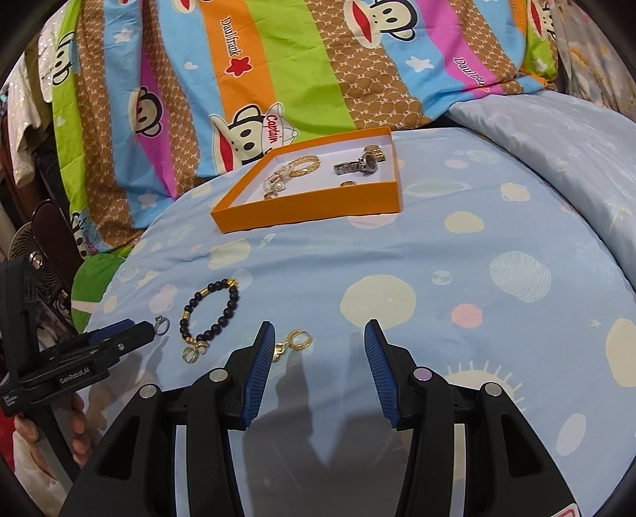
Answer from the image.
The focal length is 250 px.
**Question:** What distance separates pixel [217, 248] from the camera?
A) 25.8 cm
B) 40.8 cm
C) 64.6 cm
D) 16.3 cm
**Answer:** A

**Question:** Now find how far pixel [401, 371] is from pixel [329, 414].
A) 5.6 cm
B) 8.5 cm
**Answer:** A

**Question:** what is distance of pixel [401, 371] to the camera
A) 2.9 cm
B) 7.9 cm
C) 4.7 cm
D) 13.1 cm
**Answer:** B

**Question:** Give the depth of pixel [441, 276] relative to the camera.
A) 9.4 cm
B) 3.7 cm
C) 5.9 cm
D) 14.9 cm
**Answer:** D

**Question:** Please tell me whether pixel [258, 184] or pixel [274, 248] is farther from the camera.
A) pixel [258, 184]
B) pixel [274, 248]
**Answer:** A

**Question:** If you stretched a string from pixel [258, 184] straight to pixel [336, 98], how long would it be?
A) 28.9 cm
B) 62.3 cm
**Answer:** A

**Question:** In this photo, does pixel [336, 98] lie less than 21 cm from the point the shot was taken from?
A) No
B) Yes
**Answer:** A

